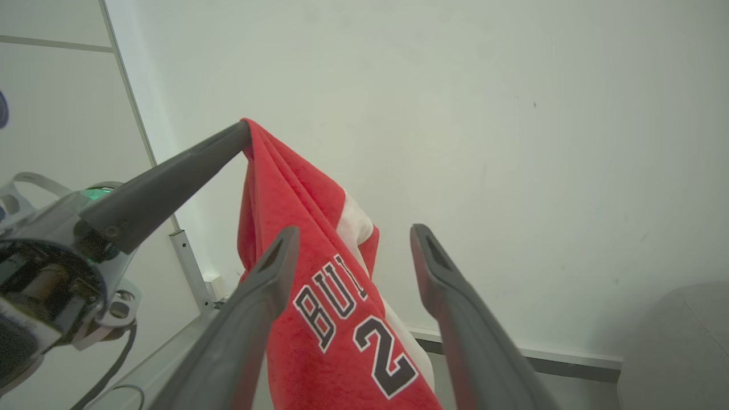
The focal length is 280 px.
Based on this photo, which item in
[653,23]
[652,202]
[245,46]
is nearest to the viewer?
[653,23]

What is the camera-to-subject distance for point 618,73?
406 mm

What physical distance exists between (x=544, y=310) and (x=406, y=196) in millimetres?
371

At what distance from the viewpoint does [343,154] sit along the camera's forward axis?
63.0 centimetres

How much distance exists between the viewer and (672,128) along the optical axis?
40.2cm

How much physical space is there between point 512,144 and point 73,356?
107.2cm

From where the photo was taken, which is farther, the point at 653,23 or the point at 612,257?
the point at 612,257

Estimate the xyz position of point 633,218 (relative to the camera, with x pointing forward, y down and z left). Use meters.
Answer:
(0.460, 0.025, -0.460)

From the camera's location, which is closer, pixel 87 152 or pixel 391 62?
pixel 391 62

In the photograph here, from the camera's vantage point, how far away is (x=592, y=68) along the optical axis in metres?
0.416

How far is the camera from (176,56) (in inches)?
28.04

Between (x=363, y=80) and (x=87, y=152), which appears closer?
(x=363, y=80)

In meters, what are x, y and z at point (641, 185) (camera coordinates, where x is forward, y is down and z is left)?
(0.441, -0.030, -0.455)

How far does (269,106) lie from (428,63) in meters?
0.376

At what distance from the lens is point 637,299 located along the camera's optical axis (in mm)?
499

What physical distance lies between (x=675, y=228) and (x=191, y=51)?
1.070 m

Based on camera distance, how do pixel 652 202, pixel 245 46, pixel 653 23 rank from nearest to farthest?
1. pixel 653 23
2. pixel 652 202
3. pixel 245 46

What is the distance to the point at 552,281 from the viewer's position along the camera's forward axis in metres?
0.548

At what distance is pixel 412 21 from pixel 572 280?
57.0cm

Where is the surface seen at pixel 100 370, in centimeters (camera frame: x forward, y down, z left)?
(68.3, 42.9, 67.5)

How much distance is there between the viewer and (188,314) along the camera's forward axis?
0.866 m

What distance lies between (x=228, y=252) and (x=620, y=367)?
1.040 meters

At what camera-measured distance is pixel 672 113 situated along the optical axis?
395mm
